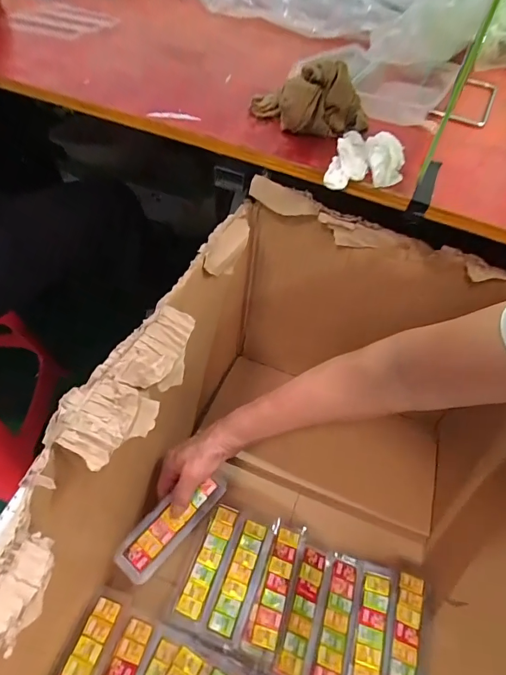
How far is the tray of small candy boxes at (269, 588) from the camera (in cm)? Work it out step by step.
Edges: (287, 527), (256, 656)
Physical size ≈ 15.0 cm
Size in the image = √((287 - 256)² + (656 - 527)²) = 133 px
Focal length ≈ 410 px
Depth = focal length · physical size / size in the image = 410 · 15.0 / 133 = 46.2 cm
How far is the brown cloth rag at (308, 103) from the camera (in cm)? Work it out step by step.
Edges: (249, 111), (364, 111)
Physical size ≈ 12.3 cm
Size in the image = 364 - 249 = 115 px
Depth = focal length · physical size / size in the image = 410 · 12.3 / 115 = 43.9 cm
